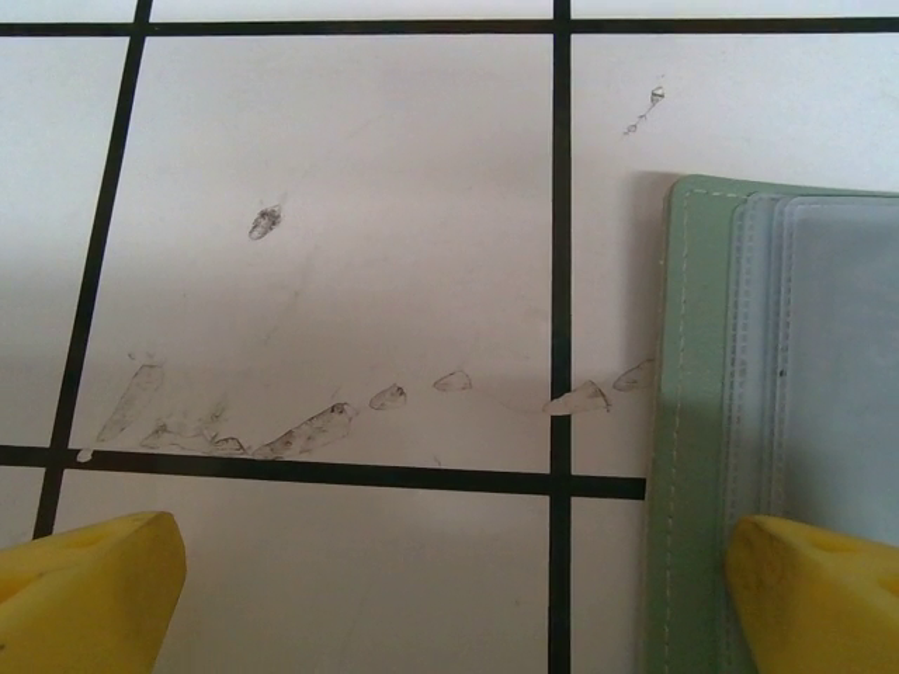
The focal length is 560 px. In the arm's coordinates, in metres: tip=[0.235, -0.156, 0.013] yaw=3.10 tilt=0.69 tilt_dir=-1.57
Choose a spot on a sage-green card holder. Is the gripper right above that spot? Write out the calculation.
Sage-green card holder: pixel (778, 407)
Going straight down, the gripper lands at: (456, 536)
Offset right in the picture: about 0.060 m
Offset up in the picture: about 0.023 m
Picture right, in the arm's axes = (cos(yaw), sin(yaw)) = (cos(3.10), sin(3.10)) = (-0.999, 0.042)
Picture up, in the arm's axes = (-sin(yaw), cos(yaw)) = (-0.042, -0.999)
Move = offset right * picture right + offset up * picture up = 0.060 * (-0.999, 0.042) + 0.023 * (-0.042, -0.999) = (-0.061, -0.020) m
New position = tip + move = (0.235, -0.156) + (-0.061, -0.020) = (0.174, -0.176) m
Distance to move = sqrt((-0.061)^2 + (-0.020)^2) = 0.064 m
Lined up (within 0.02 m)? 0.064 >= 0.02, so no
